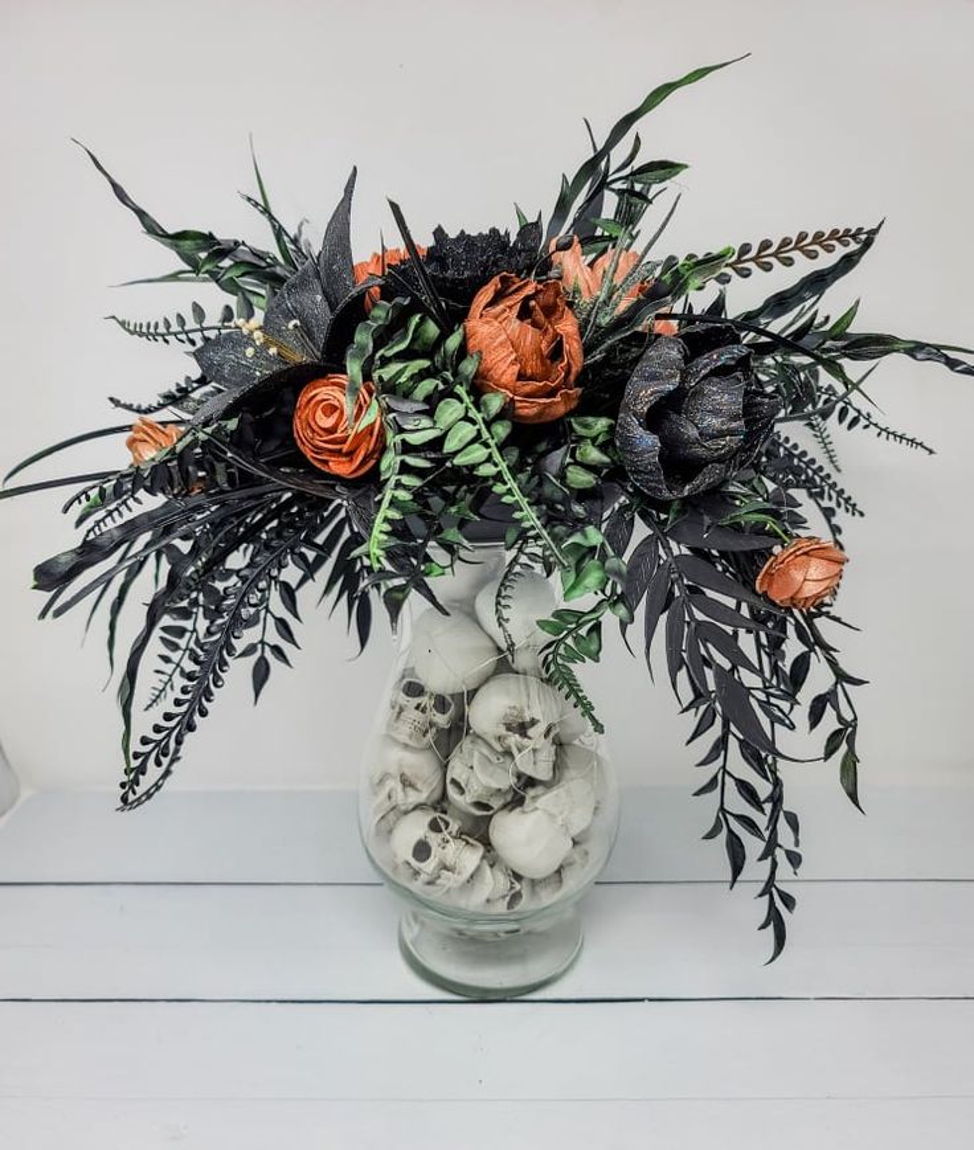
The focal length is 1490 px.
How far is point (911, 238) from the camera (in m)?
1.072
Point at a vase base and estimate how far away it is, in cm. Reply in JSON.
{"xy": [490, 953], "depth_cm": 96.9}
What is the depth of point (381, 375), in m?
0.763
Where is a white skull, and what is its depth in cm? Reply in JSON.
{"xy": [519, 720], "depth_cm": 87.1}
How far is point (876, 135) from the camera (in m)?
1.050
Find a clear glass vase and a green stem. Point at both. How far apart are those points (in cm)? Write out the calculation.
Clear glass vase: pixel (486, 792), depth ≈ 88.3 cm
Green stem: pixel (508, 477), depth ≈ 74.1 cm
Offset across the image ≈ 17.7 cm
Depth offset = 88.3 − 74.1 = 14.2 cm
Distance = √(offset across the image² + depth offset²) = √(17.7² + 14.2²) = 22.7 cm
